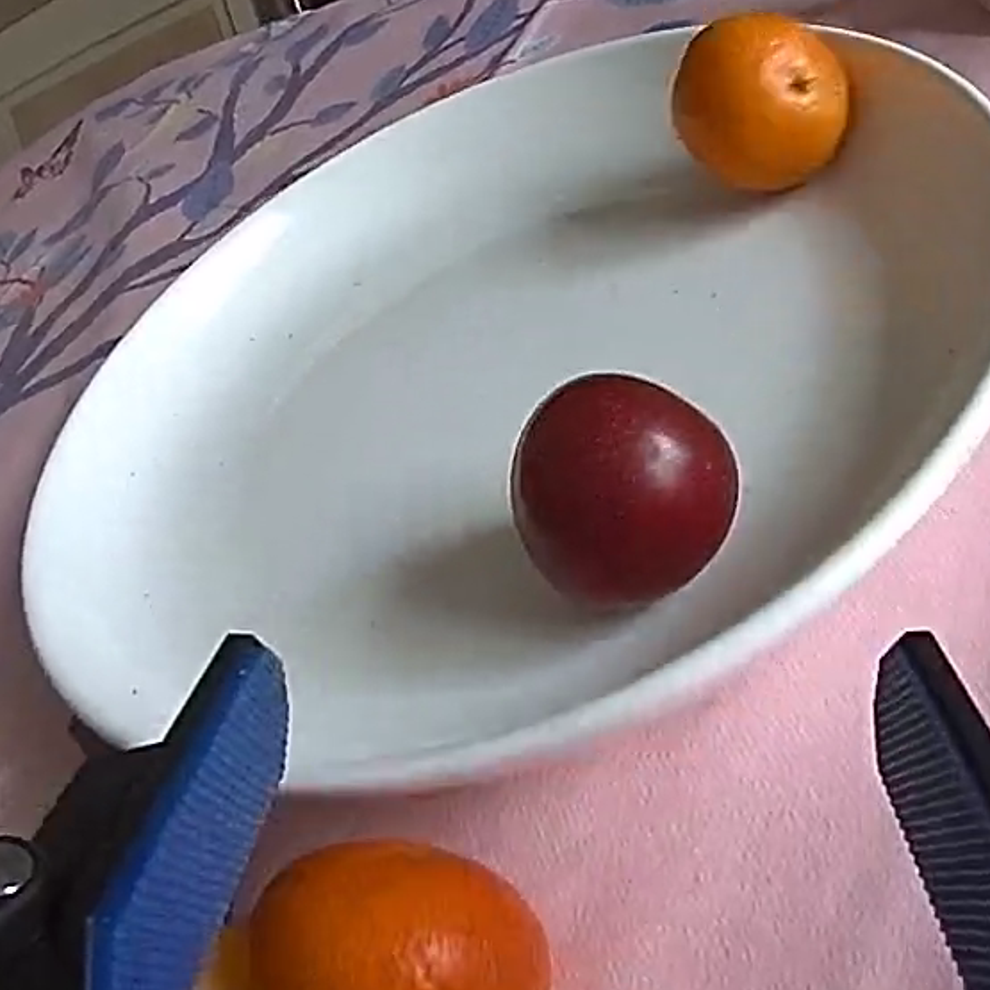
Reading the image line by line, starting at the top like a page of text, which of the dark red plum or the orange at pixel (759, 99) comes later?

the dark red plum

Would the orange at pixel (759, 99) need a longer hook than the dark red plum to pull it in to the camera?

yes

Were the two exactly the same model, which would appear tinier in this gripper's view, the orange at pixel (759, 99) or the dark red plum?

the orange

